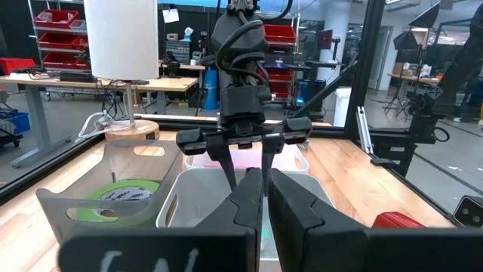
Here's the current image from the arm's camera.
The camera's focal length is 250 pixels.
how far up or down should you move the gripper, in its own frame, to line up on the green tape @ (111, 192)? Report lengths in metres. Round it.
Move 0.15 metres down.
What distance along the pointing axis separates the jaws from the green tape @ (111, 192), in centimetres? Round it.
23 centimetres from the fingertips.
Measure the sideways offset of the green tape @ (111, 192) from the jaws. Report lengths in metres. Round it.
Approximately 0.22 metres left.
